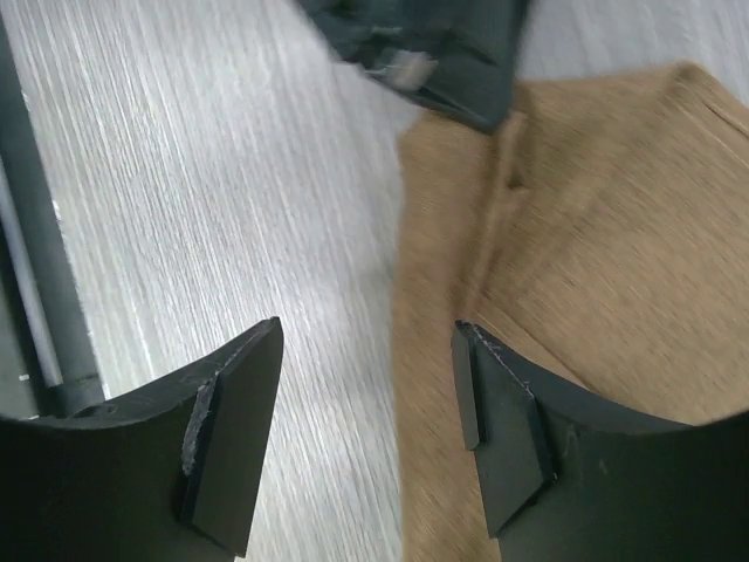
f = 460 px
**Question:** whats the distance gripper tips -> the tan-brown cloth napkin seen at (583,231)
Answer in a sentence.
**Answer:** The distance from the fingertips to the tan-brown cloth napkin seen at (583,231) is 12.5 cm.

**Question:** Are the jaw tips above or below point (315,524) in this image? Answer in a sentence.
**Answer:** In the image, the jaw tips are above point (315,524).

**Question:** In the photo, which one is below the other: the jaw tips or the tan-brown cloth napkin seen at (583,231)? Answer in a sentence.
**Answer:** In the photo, the jaw tips are below the tan-brown cloth napkin seen at (583,231).

